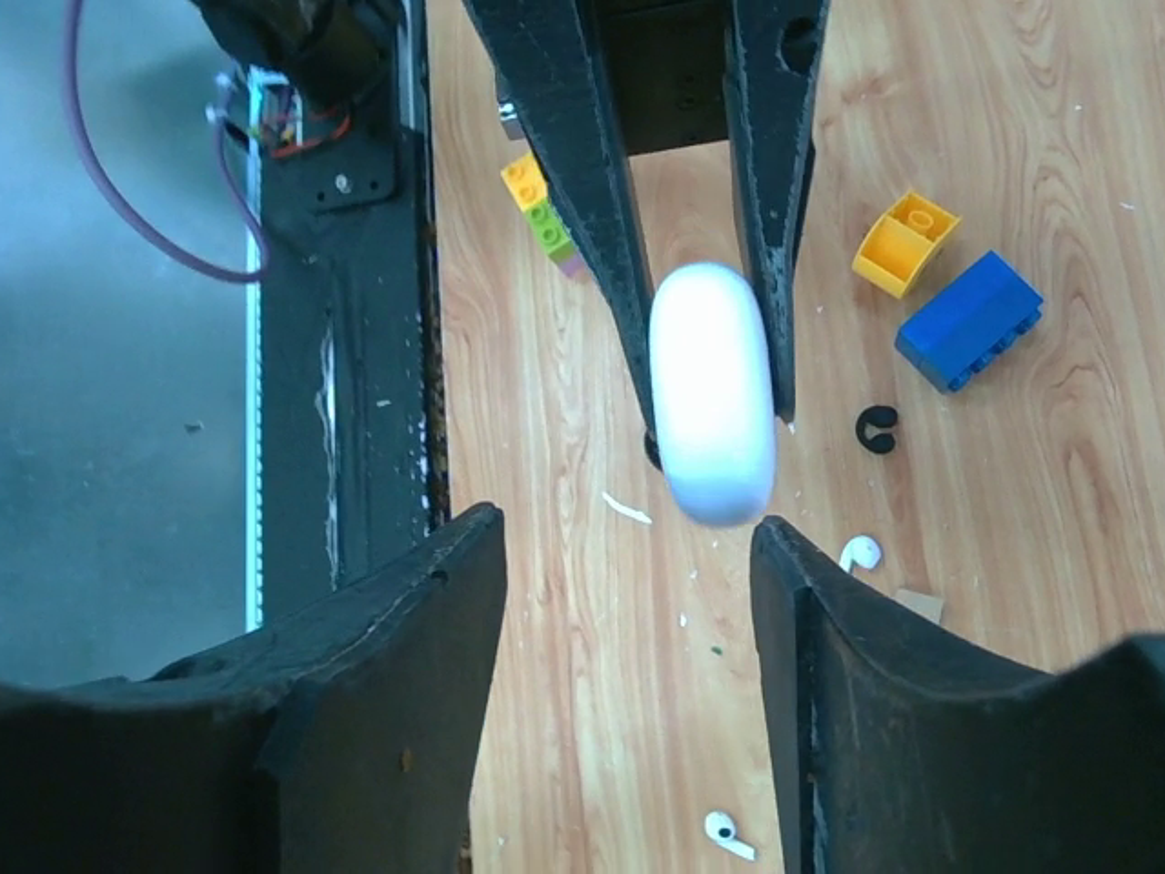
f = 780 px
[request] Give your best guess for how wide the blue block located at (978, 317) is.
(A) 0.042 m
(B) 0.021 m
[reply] (A) 0.042 m
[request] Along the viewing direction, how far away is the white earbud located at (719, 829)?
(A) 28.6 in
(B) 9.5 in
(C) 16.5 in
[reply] (C) 16.5 in
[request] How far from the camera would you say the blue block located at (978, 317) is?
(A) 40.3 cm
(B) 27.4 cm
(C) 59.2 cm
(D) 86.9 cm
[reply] (A) 40.3 cm
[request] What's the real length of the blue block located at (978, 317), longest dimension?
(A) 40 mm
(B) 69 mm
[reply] (B) 69 mm
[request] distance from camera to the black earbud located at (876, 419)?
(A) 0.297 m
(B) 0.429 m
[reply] (B) 0.429 m
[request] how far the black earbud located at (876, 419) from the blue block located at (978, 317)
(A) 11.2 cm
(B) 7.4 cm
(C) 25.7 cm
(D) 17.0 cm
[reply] (B) 7.4 cm
